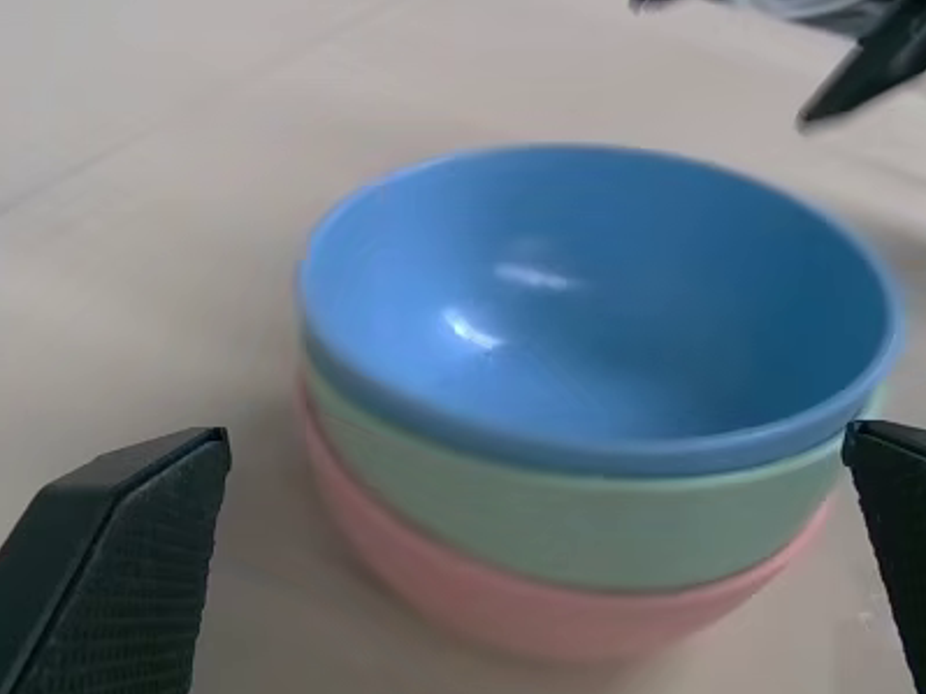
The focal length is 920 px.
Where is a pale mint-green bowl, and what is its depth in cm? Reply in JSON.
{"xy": [576, 532], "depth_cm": 17.1}
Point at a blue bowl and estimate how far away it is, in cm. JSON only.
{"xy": [590, 312], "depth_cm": 26.9}
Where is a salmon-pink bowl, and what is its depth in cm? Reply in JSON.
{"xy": [518, 616], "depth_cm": 18.7}
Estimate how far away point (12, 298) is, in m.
0.306
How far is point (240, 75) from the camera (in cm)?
46.7
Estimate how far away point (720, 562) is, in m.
0.179
